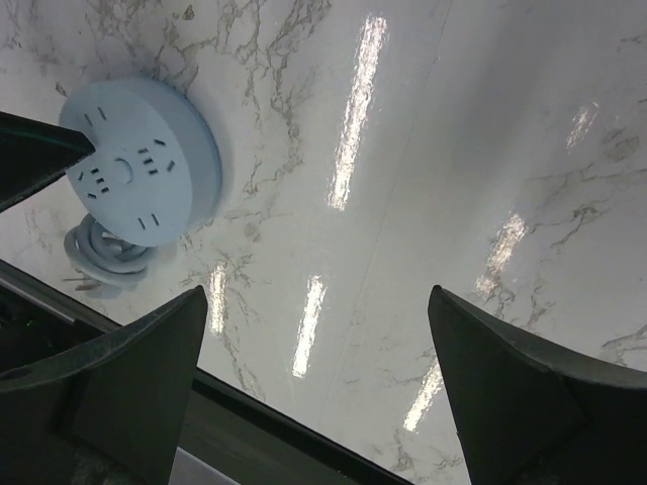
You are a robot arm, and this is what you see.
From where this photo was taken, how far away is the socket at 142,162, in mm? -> roughly 226mm
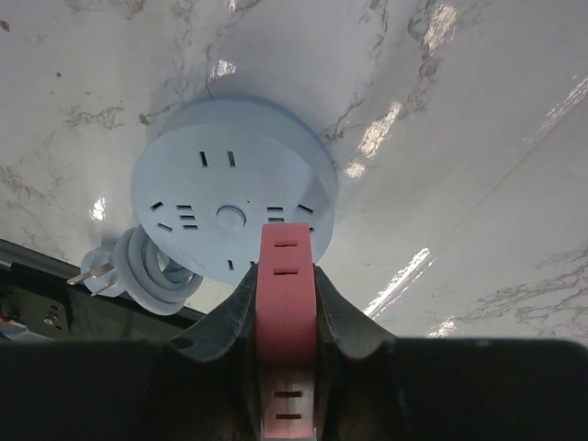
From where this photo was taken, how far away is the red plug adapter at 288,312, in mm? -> roughly 94mm
